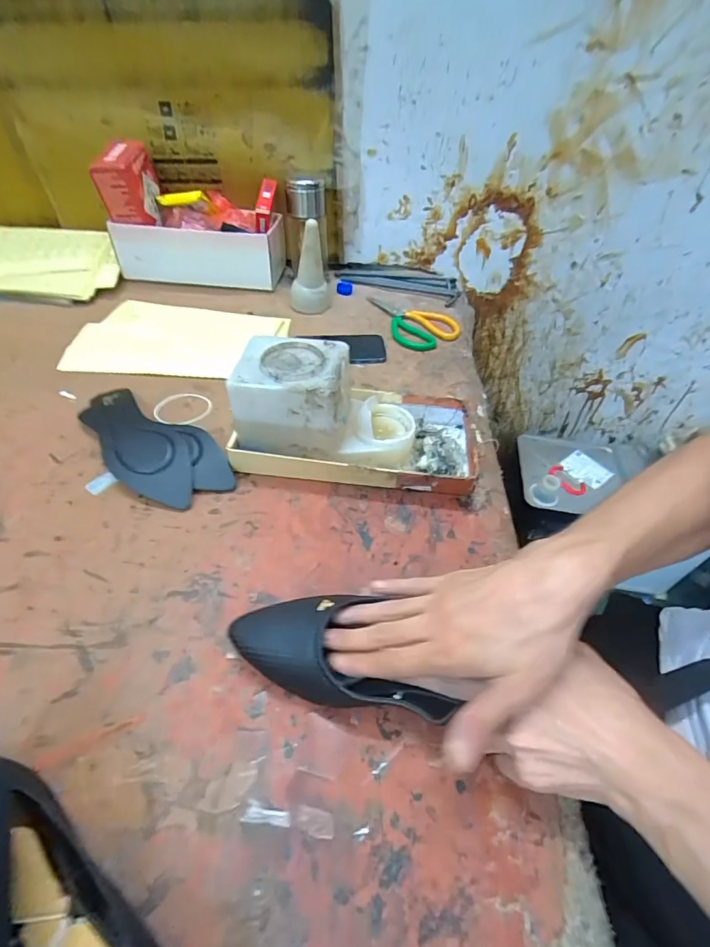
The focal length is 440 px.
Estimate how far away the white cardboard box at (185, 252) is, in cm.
78.7
